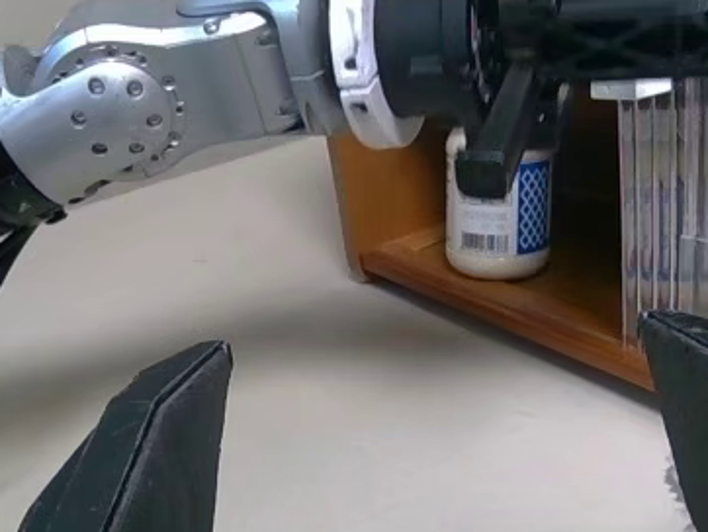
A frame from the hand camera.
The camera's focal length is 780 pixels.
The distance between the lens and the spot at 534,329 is 13.9 in.
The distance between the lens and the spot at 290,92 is 9.9 in.
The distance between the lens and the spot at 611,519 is 10.0 in.
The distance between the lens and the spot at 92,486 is 2.9 in.
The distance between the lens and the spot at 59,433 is 13.2 in.
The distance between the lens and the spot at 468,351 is 15.0 in.
